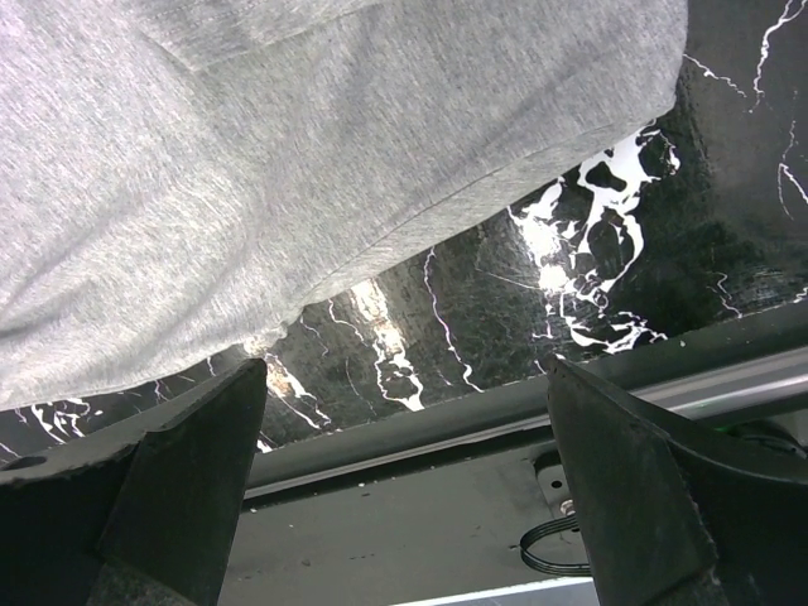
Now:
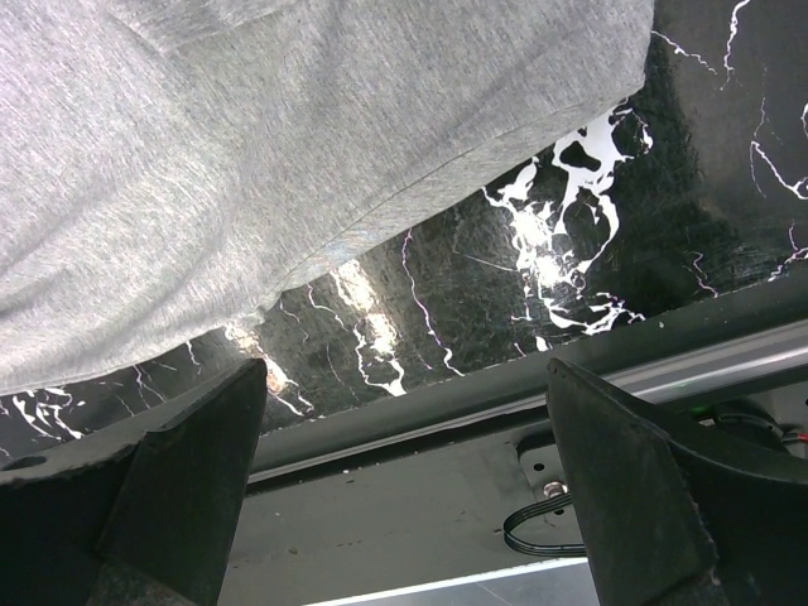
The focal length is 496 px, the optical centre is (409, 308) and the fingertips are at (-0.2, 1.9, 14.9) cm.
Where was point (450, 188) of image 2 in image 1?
[476, 207]
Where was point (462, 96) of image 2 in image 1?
[491, 115]
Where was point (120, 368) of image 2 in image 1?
[148, 380]
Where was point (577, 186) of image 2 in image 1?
[602, 206]
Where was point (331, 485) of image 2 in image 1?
[346, 498]
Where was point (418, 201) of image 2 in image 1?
[444, 219]
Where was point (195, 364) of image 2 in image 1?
[214, 376]
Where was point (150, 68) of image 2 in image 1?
[180, 85]
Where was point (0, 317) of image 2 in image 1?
[28, 329]
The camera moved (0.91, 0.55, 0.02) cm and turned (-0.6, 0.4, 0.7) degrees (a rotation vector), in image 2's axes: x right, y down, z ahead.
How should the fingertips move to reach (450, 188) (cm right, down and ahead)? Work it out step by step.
Match in image 1: (476, 207)
Lens distortion: small
With the camera's turn undone = (476, 207) rotated by (0.6, -0.4, -0.7) degrees = (471, 201)
Parallax in x = 471 - 450 = 21 px
Pixels from centre = 471 - 409 = 62 px
Depth = (focal length * move right - pixels from centre * move ahead) / parallax = (496 * 0.91 - 62 * 0.02) / 21 = (451.36 - 1.24) / 21 = 450.12 / 21 = 21.4 cm
Right of the camera = (x - centre x) * depth / focal length = (450 - 409) * 21.4 / 496 = 1.8 cm
Down from the camera = (y - centre y) * depth / focal length = (188 - 308) * 21.4 / 496 = -5.2 cm
From the fingertips = (right, down, depth) - fingertips = (1.8, -5.2, 21.4) - (-0.2, 1.9, 14.9) = (2.0, -7.1, 6.5) cm
Would closing now pinch that exact spot? no
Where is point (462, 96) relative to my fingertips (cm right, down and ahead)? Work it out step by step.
Match in image 1: (491, 115)
Lens distortion: small
With the camera's turn undone = (491, 115) rotated by (0.6, -0.4, -0.7) degrees = (485, 108)
Parallax in x = 485 - 462 = 23 px
Pixels from centre = 485 - 409 = 76 px
Depth = (focal length * move right - pixels from centre * move ahead) / parallax = (496 * 0.91 - 76 * 0.02) / 23 = (451.36 - 1.52) / 23 = 449.84 / 23 = 19.6 cm
Right of the camera = (x - centre x) * depth / focal length = (462 - 409) * 19.6 / 496 = 2.1 cm
Down from the camera = (y - centre y) * depth / focal length = (96 - 308) * 19.6 / 496 = -8.4 cm
From the fingertips = (right, down, depth) - fingertips = (2.1, -8.4, 19.6) - (-0.2, 1.9, 14.9) = (2.3, -10.3, 4.7) cm
Would closing now pinch that exact spot? no
